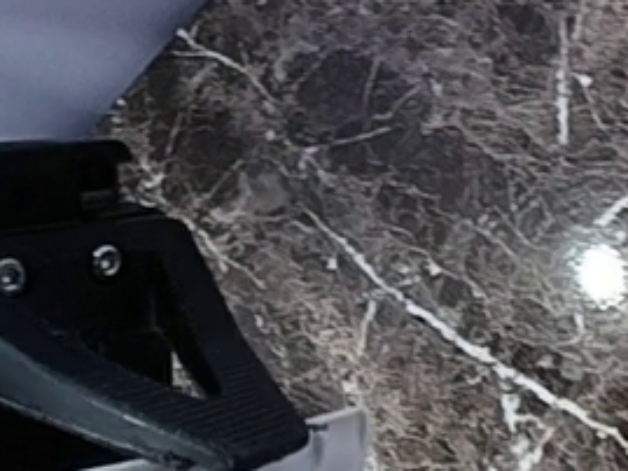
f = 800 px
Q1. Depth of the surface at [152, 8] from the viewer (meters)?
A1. 0.702 meters

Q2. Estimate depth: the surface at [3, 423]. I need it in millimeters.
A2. 159 millimeters

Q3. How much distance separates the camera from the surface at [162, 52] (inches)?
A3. 27.4 inches

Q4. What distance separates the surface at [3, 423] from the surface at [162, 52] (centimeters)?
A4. 57.9 centimeters

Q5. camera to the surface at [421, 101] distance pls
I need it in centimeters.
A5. 50.8 centimeters

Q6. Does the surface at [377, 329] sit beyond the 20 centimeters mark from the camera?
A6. Yes

